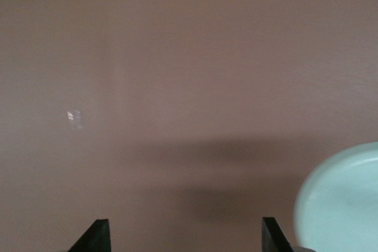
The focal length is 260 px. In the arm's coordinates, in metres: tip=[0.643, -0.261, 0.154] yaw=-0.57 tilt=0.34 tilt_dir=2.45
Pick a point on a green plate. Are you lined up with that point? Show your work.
Green plate: at (360, 208)
Where the gripper would land: (238, 169)
Offset right in the image ≈ 0.130 m
Offset up in the image ≈ -0.034 m
Image right, in the arm's axes = (cos(yaw), sin(yaw)) = (cos(-0.57), sin(-0.57)) = (0.842, -0.540)
Image up, in the arm's axes = (-sin(yaw), cos(yaw)) = (0.540, 0.842)
Move = offset right · image right + offset up · image up = 0.130 · (0.842, -0.540) + (-0.034) · (0.540, 0.842) = (0.091, -0.099) m
Goal = tip + move = (0.643, -0.261) + (0.091, -0.099) = (0.734, -0.360) m
Length of the move = √(0.091² + (-0.099)²) = 0.134 m
Lined up (within 0.02 m)? 0.134 ≥ 0.02, so no
